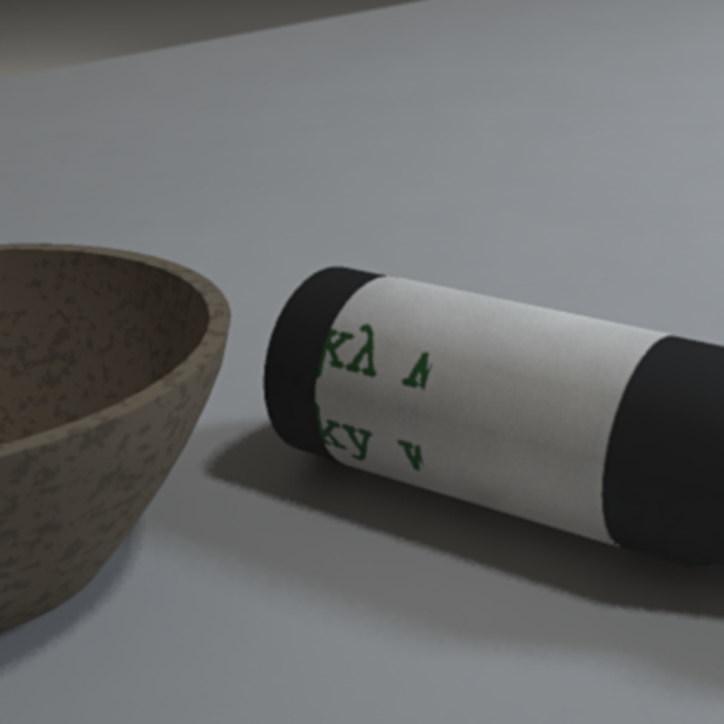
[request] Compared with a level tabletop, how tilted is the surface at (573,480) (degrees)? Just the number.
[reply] 90
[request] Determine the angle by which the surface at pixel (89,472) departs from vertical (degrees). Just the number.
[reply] 24
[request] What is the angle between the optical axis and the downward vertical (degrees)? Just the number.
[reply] 66
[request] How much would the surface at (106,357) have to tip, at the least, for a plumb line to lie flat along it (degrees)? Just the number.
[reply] 31
